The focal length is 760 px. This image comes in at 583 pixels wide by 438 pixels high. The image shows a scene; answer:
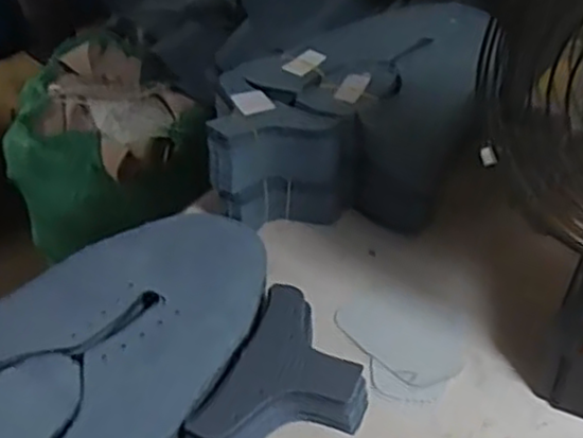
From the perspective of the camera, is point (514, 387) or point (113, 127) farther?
point (113, 127)

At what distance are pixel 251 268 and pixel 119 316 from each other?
11.0 centimetres

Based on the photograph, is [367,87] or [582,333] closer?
[582,333]

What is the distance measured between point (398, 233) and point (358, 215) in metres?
0.040

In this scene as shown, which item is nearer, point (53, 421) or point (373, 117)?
point (53, 421)

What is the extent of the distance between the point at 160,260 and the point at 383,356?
0.188m

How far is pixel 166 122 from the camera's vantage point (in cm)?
122.4

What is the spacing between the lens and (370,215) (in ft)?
2.203

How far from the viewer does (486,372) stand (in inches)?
21.08

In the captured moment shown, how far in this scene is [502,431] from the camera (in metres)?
0.494

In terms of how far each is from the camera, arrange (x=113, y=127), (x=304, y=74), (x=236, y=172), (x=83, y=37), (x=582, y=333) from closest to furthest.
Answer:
(x=582, y=333) → (x=236, y=172) → (x=304, y=74) → (x=113, y=127) → (x=83, y=37)

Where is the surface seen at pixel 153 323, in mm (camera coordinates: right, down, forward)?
(-98, 75, 538)

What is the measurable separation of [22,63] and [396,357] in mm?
2111

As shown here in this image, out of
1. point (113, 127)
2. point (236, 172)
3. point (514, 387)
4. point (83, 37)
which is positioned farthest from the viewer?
point (83, 37)

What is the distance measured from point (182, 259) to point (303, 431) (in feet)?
0.575

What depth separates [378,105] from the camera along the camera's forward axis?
25.18 inches

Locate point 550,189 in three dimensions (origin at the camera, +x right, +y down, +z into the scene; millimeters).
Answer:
(137, -16, 405)

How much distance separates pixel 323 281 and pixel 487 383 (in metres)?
0.155

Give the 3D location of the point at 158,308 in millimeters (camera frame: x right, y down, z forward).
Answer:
(-97, 65, 549)

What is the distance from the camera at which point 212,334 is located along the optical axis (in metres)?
0.533

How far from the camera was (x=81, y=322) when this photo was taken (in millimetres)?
532

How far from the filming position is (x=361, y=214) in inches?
26.60

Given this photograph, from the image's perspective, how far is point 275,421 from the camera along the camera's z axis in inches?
19.11
